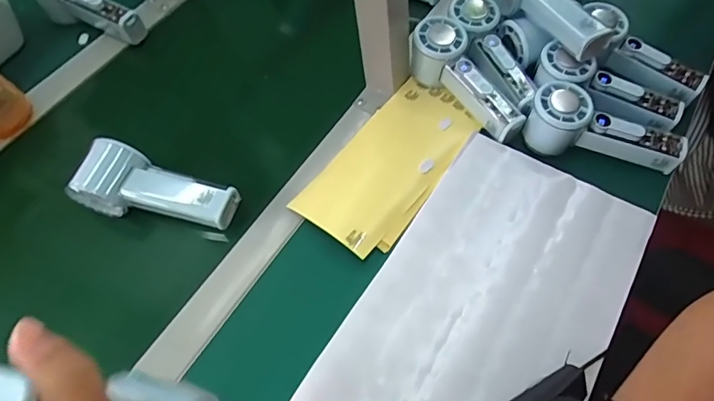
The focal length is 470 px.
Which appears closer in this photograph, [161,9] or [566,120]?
[566,120]

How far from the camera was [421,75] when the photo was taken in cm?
52.5

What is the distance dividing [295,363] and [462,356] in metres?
0.15

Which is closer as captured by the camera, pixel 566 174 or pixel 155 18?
pixel 566 174

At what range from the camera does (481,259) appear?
42.0cm

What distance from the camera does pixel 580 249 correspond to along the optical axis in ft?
1.36

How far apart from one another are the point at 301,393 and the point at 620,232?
31.6 cm

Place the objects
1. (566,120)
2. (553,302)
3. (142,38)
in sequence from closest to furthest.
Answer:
(553,302), (566,120), (142,38)

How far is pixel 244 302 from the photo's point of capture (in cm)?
43.2

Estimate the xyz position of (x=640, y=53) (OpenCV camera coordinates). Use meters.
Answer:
(0.312, -0.161, 0.486)

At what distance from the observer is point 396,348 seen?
386mm

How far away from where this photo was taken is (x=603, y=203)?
43.8 cm

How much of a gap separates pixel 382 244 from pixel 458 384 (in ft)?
0.47

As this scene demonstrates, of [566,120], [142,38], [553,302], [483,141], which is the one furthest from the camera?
[142,38]

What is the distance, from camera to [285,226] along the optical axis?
1.590 feet

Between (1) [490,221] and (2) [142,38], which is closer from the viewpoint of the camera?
(1) [490,221]

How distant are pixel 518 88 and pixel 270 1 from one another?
0.52 metres

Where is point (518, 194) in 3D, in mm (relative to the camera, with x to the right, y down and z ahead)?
(158, -5, 448)

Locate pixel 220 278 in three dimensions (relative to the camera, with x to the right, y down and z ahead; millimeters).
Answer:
(-130, 75, 476)

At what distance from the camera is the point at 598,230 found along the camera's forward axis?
0.42m

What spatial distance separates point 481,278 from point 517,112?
0.18 meters

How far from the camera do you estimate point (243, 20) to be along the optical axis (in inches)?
33.84

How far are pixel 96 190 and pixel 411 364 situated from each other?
330 mm
